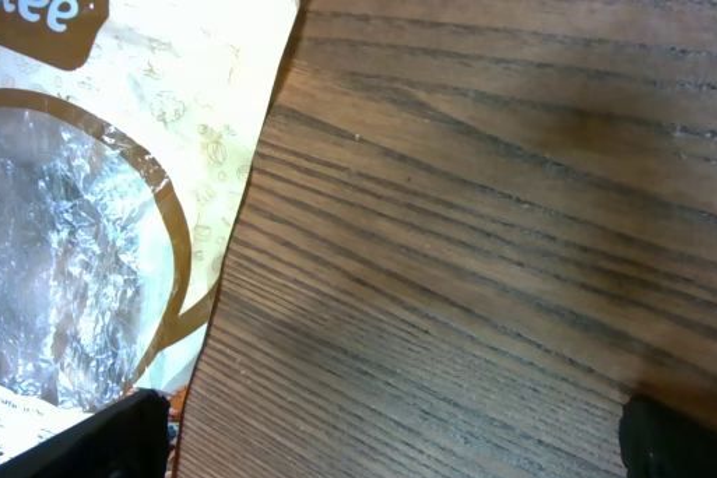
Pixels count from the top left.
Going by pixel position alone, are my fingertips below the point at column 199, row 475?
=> no
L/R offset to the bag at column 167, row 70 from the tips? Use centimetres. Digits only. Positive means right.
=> -6.7
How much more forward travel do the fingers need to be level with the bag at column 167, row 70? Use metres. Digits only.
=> 0.065
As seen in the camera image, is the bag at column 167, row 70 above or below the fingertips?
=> above
